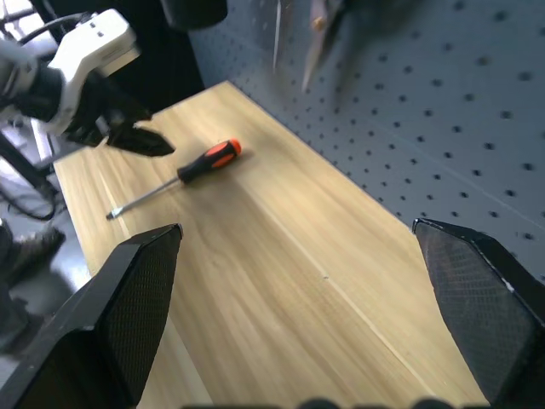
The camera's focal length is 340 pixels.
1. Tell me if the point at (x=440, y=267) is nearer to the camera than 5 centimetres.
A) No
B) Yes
A
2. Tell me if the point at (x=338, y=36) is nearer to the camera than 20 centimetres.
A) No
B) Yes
A
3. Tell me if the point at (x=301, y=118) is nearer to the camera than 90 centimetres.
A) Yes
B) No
A
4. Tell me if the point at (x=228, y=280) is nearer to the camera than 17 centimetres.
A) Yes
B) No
B
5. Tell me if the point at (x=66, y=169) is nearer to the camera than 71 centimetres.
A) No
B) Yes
B
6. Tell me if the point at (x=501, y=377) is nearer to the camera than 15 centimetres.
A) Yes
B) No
A
